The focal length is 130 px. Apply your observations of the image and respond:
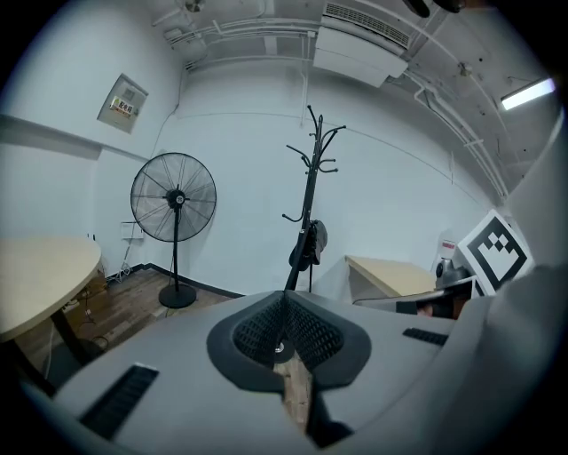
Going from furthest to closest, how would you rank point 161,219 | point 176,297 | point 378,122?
1. point 378,122
2. point 176,297
3. point 161,219

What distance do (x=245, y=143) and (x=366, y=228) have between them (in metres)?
1.658

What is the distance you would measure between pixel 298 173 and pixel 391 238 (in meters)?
1.376

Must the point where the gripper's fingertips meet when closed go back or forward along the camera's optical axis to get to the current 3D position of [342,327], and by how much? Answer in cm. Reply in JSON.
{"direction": "back", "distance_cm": 5.8}

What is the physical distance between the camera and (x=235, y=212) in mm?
1388

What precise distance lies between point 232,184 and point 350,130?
4.954ft

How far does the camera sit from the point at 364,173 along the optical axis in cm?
135.2

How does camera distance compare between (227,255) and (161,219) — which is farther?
(227,255)

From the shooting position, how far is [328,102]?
1.284 meters

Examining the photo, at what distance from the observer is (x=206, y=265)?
1.436 metres

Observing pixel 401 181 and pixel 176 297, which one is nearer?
pixel 176 297

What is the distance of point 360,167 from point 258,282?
5.733 ft

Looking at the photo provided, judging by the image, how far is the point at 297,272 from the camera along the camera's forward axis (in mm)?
819

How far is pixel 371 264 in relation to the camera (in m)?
1.148

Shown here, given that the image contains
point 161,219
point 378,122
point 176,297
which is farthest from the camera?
point 378,122

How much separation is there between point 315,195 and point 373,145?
1.007 metres

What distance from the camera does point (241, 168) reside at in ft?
4.434

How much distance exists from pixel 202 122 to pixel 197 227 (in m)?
1.338

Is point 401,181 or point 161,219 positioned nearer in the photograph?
point 161,219

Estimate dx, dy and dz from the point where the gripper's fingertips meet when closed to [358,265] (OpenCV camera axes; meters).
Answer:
(0.671, 0.316, 1.009)

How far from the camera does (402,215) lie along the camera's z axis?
1383 millimetres

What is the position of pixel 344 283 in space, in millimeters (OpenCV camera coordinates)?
(718, 698, 1443)

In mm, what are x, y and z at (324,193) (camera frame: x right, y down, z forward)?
(426, -336, 1372)

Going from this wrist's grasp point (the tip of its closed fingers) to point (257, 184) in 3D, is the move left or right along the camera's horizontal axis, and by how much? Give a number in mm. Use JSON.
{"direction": "left", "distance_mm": 283}

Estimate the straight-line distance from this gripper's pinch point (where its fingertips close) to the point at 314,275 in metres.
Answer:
1.458

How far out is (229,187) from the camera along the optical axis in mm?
1366

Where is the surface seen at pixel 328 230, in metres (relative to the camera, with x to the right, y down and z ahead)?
(0.479, 0.060, 1.400)
